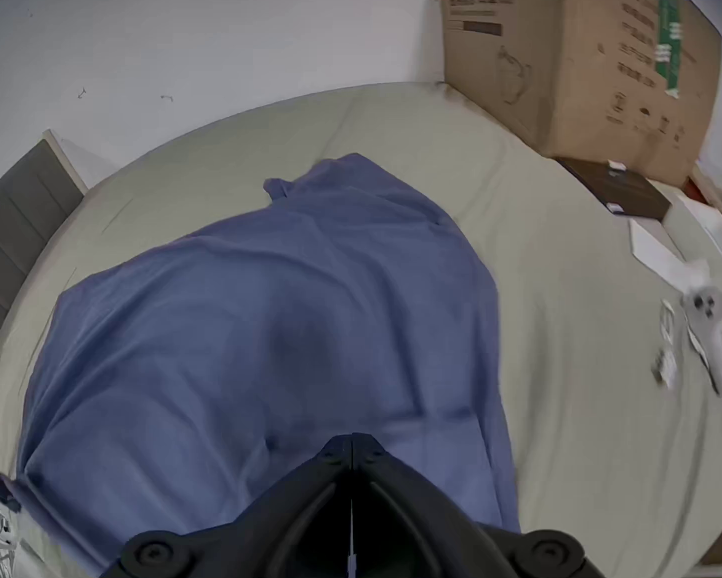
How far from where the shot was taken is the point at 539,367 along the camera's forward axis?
18.8cm

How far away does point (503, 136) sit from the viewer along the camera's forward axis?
45.0cm

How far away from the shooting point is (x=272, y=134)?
555mm

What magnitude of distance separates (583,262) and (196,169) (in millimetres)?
687

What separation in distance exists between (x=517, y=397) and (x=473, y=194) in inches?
9.73

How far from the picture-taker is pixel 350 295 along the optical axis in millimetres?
237

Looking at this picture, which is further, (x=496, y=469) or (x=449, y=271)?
(x=449, y=271)

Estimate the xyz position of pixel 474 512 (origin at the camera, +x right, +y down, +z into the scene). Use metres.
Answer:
(0.073, 0.135, 0.130)

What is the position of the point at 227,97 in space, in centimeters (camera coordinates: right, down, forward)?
(-43.4, -66.0, 75.8)

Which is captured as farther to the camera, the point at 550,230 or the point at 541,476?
the point at 550,230

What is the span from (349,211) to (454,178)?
0.159m

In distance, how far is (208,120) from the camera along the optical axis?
80.1 cm

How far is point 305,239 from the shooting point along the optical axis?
28.1cm

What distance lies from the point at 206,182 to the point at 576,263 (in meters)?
0.576

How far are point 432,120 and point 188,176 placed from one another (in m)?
0.511

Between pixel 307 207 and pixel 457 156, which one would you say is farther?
pixel 457 156

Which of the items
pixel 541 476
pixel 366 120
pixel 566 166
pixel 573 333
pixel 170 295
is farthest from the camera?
pixel 366 120

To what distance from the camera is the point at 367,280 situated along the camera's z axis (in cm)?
24.4

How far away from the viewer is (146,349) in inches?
9.05

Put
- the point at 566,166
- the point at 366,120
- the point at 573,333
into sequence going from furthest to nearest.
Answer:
the point at 366,120 → the point at 566,166 → the point at 573,333

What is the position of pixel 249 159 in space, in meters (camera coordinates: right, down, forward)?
(-0.205, -0.249, 0.478)

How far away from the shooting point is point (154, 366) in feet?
0.712

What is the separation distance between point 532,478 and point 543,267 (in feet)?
0.638
